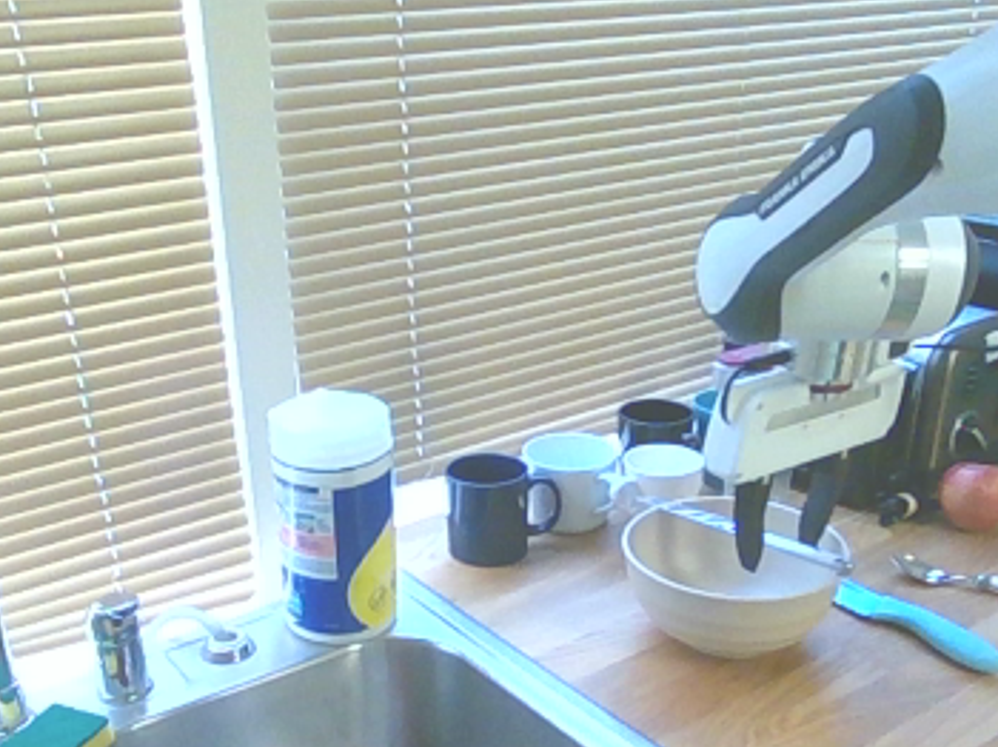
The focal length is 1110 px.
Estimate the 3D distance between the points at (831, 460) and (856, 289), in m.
0.253
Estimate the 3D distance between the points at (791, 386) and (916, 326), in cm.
12.5
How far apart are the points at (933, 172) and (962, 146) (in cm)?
1.8
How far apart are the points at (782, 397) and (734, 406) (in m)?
0.041
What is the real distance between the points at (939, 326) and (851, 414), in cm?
17.5
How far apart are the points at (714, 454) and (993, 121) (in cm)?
36.1
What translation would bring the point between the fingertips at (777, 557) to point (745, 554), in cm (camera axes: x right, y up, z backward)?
-3.9, 0.5, 3.5
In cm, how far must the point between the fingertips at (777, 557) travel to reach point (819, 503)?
5.9
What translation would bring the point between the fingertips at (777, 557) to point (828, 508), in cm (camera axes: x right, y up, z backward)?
4.2, 4.2, 0.6
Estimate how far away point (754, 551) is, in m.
0.917
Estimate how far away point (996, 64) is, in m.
0.532
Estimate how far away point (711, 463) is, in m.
0.864
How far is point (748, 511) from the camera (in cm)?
90.0
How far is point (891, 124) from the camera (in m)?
0.573
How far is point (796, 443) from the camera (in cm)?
88.1
